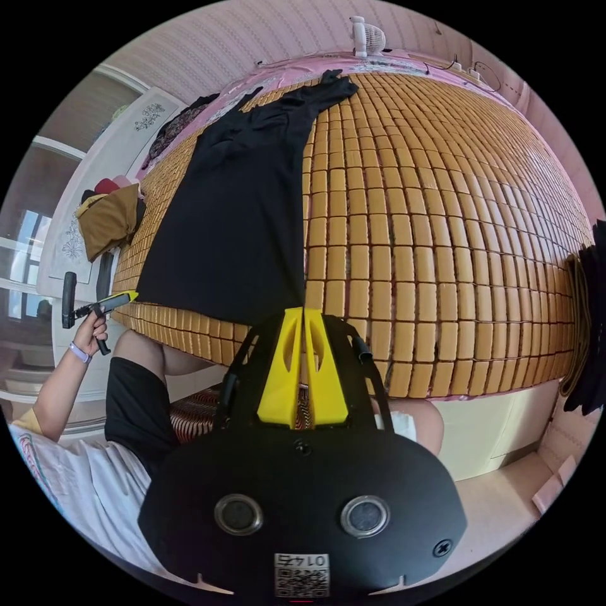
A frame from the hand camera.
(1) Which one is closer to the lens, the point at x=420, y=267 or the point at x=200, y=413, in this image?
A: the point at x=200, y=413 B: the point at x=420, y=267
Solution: B: the point at x=420, y=267
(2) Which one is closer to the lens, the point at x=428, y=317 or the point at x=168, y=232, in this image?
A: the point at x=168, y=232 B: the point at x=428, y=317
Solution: B: the point at x=428, y=317
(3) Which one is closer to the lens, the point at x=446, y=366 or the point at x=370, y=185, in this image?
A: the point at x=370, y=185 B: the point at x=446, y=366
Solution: B: the point at x=446, y=366
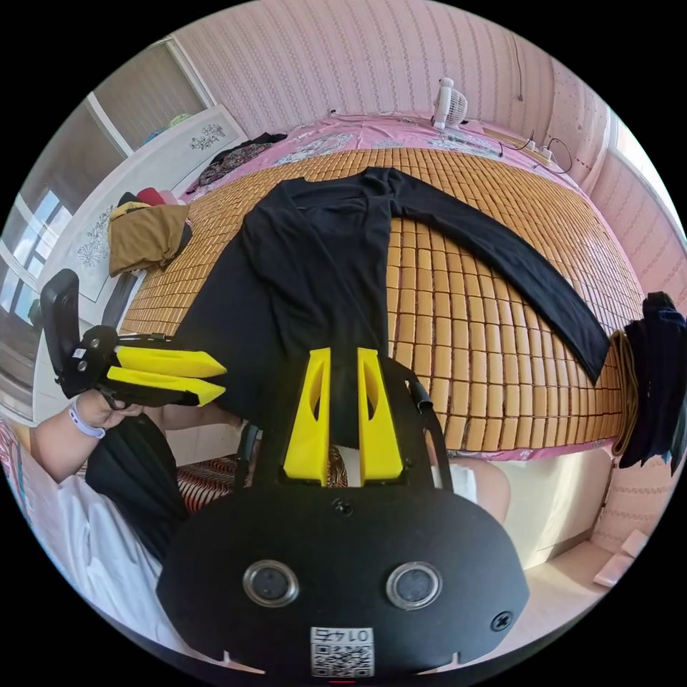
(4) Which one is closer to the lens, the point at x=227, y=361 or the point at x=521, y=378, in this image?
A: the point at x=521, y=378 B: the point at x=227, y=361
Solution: A: the point at x=521, y=378
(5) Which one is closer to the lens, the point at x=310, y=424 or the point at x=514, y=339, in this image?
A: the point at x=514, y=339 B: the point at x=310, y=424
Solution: B: the point at x=310, y=424
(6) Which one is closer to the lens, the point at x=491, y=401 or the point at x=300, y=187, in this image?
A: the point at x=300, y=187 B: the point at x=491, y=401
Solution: B: the point at x=491, y=401
